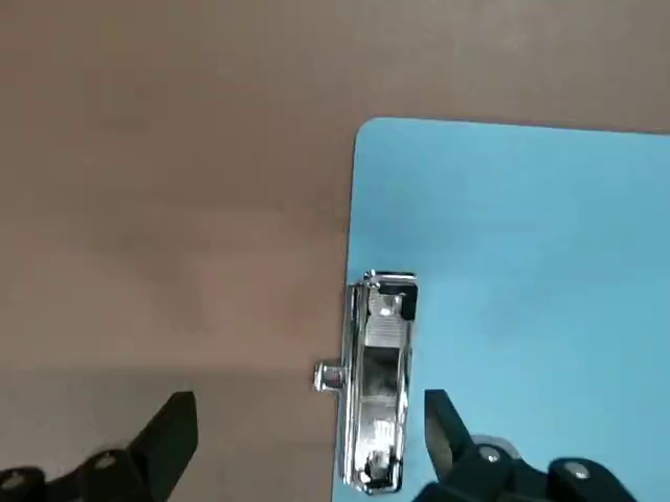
The clip left of the gripper? Reply YES or NO. -> NO
If the gripper moves 1 inch in the direction it points, is it still short of the clip, or not? Reply YES or NO. -> NO
